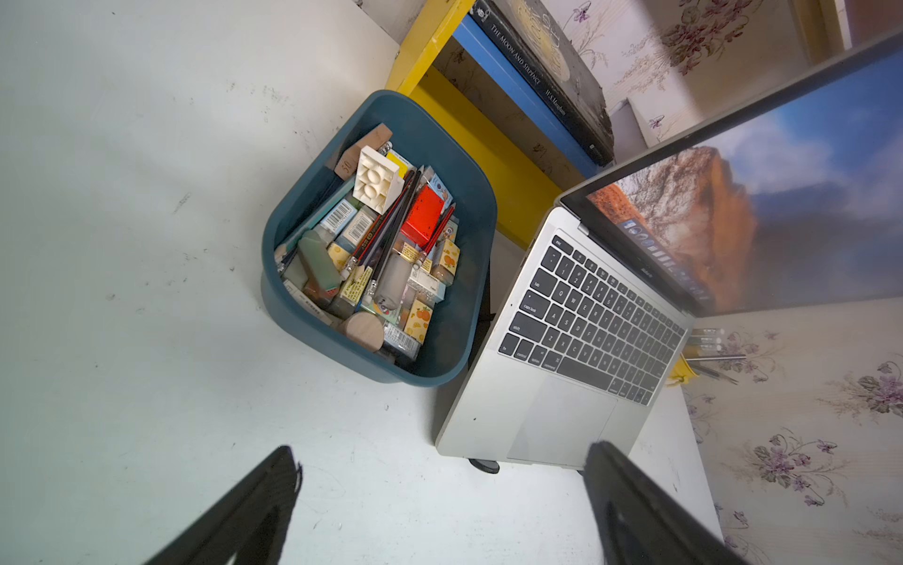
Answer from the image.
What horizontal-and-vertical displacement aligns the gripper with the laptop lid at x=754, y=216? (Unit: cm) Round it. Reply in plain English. Shift 24 centimeters to the right and 2 centimeters up.
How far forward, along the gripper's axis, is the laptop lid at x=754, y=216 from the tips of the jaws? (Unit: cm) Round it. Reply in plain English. The laptop lid at x=754, y=216: 18 centimeters.
